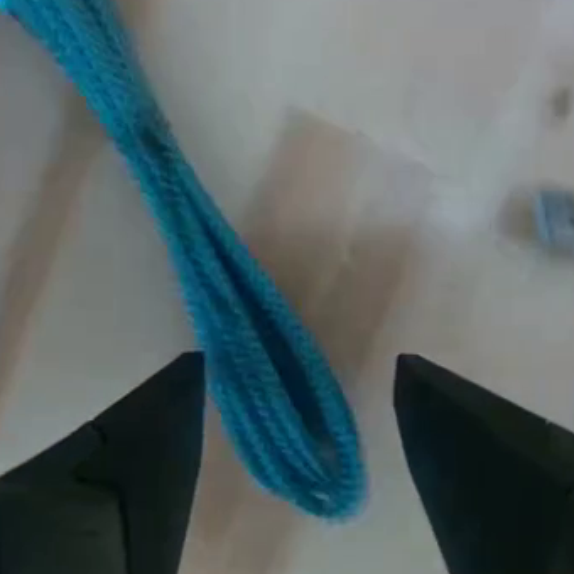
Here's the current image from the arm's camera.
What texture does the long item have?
Woven or knitted, with ridges
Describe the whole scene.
A long blue textile item stretches from the top left down to a rounded, looped end near the middle. Two black gripper fingers reach in from the bottom corners, over a pale surface with brownish shadows. A small greyish-blue object is partly visible at the right edge.
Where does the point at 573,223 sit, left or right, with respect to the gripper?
Right.
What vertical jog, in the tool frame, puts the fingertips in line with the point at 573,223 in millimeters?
23 millimetres up.
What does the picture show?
A bundled blue cord or knitted strip lies on a pale surface between two black gripper fingers.
